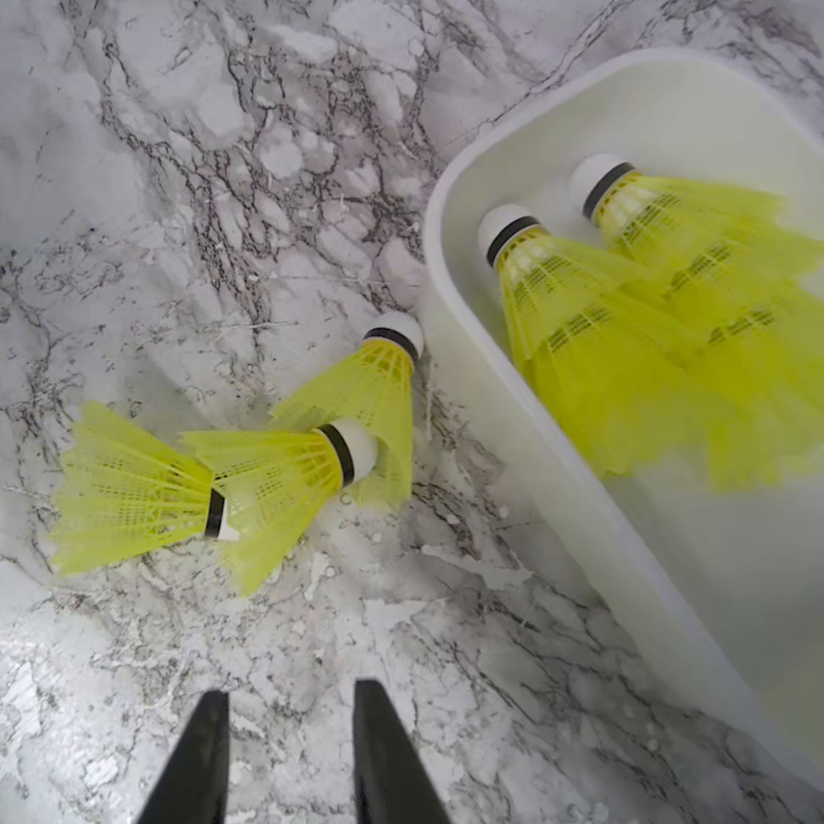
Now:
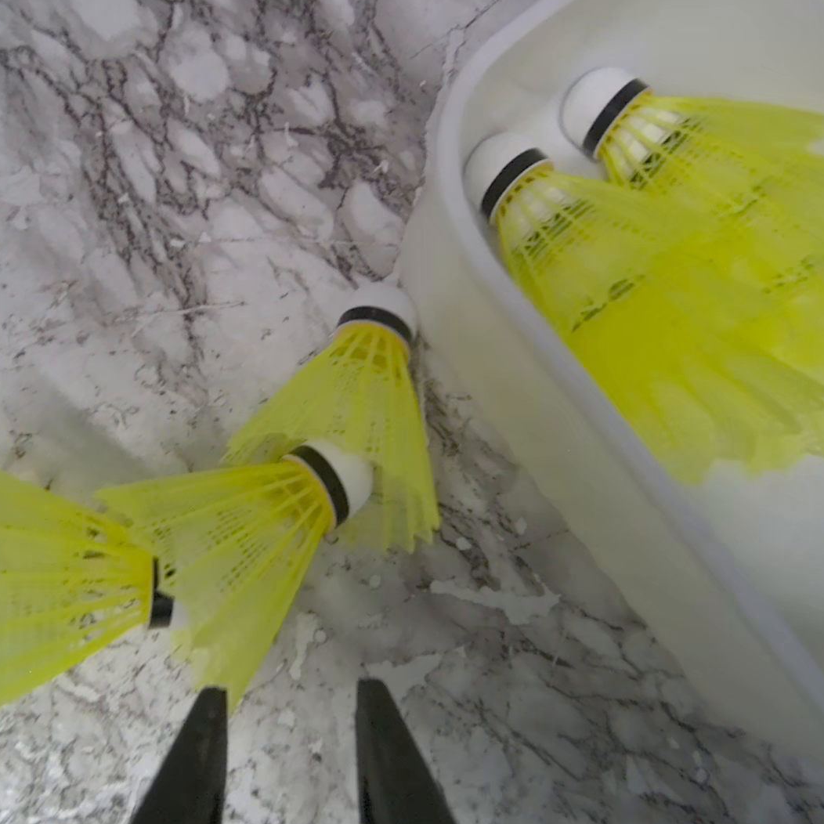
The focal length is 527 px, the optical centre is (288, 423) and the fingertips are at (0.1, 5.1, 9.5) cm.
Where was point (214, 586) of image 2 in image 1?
[256, 522]
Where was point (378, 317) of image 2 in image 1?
[392, 336]
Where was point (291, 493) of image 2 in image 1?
[317, 463]
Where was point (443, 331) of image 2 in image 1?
[443, 354]
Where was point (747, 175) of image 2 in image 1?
[703, 242]
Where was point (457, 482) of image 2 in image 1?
[451, 471]
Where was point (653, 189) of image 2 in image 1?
[629, 250]
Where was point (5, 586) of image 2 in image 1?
[115, 499]
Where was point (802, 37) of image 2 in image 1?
[754, 133]
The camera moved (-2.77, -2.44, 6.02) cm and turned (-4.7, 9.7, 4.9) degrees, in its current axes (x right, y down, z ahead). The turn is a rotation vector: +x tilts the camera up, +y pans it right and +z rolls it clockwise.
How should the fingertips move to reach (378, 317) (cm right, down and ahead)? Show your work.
Same point in image 1: (392, 336)
Lens distortion: small
Without the rotation = (392, 336) rotated by (4.7, -9.7, -4.9) degrees = (293, 288)
Disparity in x = 293 - 378 = -85 px
Pixels from centre = 293 - 288 = 5 px
Depth = (focal length · move right - pixels from centre · move ahead) / disparity = (527 · (-2.77) - 5 · 6.02) / (-85) = (-1459.79 - 30.1) / (-85) = -1489.89 / (-85) = 17.5 cm
Right of the camera ≈ 3.0 cm
Down from the camera ≈ -3.3 cm
Offset = (right, down, depth) - fingertips = (3.0, -3.3, 17.5) - (0.1, 5.1, 9.5) = (2.9, -8.4, 8.0) cm
If I closed now, would that point be between the fingertips? no
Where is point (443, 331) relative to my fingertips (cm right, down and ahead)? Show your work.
Same point in image 1: (443, 354)
Lens distortion: small
Without the rotation = (443, 354) rotated by (4.7, -9.7, -4.9) degrees = (343, 303)
Disparity in x = 343 - 443 = -100 px
Pixels from centre = 343 - 288 = 55 px
Depth = (focal length · move right - pixels from centre · move ahead) / disparity = (527 · (-2.77) - 55 · 6.02) / (-100) = (-1459.79 - 331.1) / (-100) = -1790.89 / (-100) = 17.9 cm
Right of the camera ≈ 5.3 cm
Down from the camera ≈ -2.9 cm
Offset = (right, down, depth) - fingertips = (5.3, -2.9, 17.9) - (0.1, 5.1, 9.5) = (5.2, -8.0, 8.4) cm
If I closed now, would that point be between the fingertips? no
